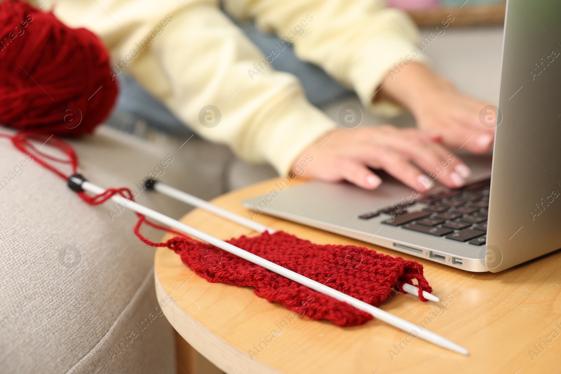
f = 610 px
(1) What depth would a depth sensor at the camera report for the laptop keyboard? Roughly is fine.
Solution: 20 in
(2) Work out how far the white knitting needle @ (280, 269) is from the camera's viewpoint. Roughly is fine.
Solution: 17 in
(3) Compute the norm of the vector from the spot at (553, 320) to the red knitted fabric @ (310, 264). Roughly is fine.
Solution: 7 in
